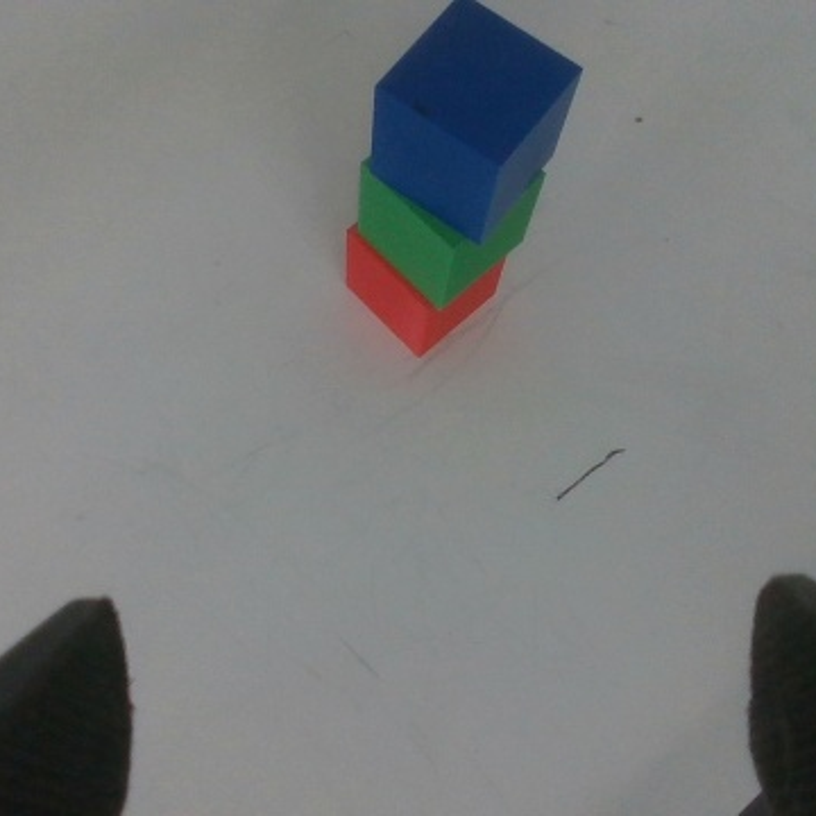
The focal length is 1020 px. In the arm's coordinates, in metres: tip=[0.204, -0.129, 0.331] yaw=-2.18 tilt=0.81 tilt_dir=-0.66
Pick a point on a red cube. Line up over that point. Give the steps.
Red cube: at (409, 300)
Where the gripper would land: (407, 809)
Gap right in the image ≈ 0.006 m
Gap up in the image ≈ 0.185 m
Image right, in the arm's axes = (cos(yaw), sin(yaw)) = (cos(-2.18), sin(-2.18)) = (-0.572, -0.820)
Image up, in the arm's axes = (-sin(yaw), cos(yaw)) = (0.820, -0.572)
Move = gap right × image right + gap up × image up = 0.006 × (-0.572, -0.820) + 0.185 × (0.820, -0.572) = (0.148, -0.111) m
New position = tip + move = (0.204, -0.129) + (0.148, -0.111) = (0.352, -0.240) m
Length of the move = √(0.148² + (-0.111)²) = 0.185 m
Lined up already (within 0.02 m)? 0.185 ≥ 0.02, so no
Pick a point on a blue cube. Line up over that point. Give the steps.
Blue cube: at (474, 119)
Where the gripper would land: (407, 809)
Gap right in the image ≈ 0.026 m
Gap up in the image ≈ 0.197 m
Image right, in the arm's axes = (cos(yaw), sin(yaw)) = (cos(-2.18), sin(-2.18)) = (-0.572, -0.820)
Image up, in the arm's axes = (-sin(yaw), cos(yaw)) = (0.820, -0.572)
Move = gap right × image right + gap up × image up = 0.026 × (-0.572, -0.820) + 0.197 × (0.820, -0.572) = (0.147, -0.134) m
New position = tip + move = (0.204, -0.129) + (0.147, -0.134) = (0.351, -0.263) m
Length of the move = √(0.147² + (-0.134)²) = 0.199 m
Lined up already (within 0.02 m)? 0.199 ≥ 0.02, so no
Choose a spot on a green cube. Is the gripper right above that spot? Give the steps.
Green cube: at (443, 234)
Where the gripper would land: (407, 809)
Gap right in the image ≈ 0.017 m
Gap up in the image ≈ 0.179 m
Image right, in the arm's axes = (cos(yaw), sin(yaw)) = (cos(-2.18), sin(-2.18)) = (-0.572, -0.820)
Image up, in the arm's axes = (-sin(yaw), cos(yaw)) = (0.820, -0.572)
Move = gap right × image right + gap up × image up = 0.017 × (-0.572, -0.820) + 0.179 × (0.820, -0.572) = (0.137, -0.116) m
New position = tip + move = (0.204, -0.129) + (0.137, -0.116) = (0.341, -0.245) m
Length of the move = √(0.137² + (-0.116)²) = 0.180 m
Lined up (within 0.02 m)? 0.180 ≥ 0.02, so no
